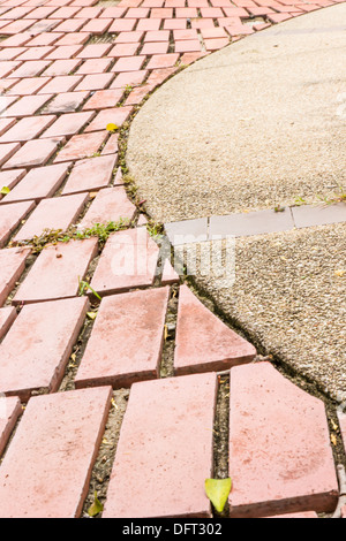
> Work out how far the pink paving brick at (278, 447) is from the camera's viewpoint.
82.3 centimetres
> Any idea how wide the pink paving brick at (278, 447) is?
10.0 centimetres
